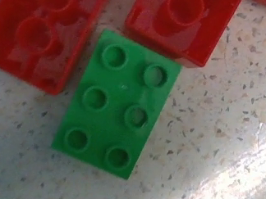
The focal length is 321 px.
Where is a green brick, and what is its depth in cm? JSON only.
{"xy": [116, 103], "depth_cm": 11.6}
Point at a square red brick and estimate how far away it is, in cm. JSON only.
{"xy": [184, 3], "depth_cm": 11.2}
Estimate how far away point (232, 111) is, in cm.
13.8
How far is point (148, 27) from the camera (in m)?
0.115
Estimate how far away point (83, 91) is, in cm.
11.5
